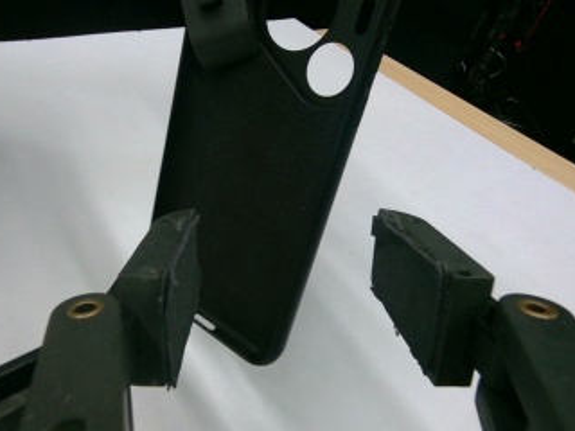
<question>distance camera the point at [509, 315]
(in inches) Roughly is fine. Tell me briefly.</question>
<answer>Along the camera's viewing axis, the point at [509, 315] is 3in out.</answer>
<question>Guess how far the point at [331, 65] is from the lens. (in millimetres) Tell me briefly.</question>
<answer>The z-distance from the camera to the point at [331, 65] is 491mm.</answer>
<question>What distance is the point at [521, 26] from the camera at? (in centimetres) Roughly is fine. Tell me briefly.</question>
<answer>From the viewpoint of this photo, the point at [521, 26] is 176cm away.</answer>
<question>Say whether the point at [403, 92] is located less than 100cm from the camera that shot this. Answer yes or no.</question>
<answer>yes</answer>
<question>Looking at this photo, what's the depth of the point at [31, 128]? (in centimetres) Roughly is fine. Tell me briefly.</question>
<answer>From the lens, the point at [31, 128] is about 31cm away.</answer>
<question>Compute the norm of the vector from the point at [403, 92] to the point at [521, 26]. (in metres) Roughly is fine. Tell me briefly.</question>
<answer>A string stretched from the point at [403, 92] to the point at [521, 26] would measure 1.70m.</answer>
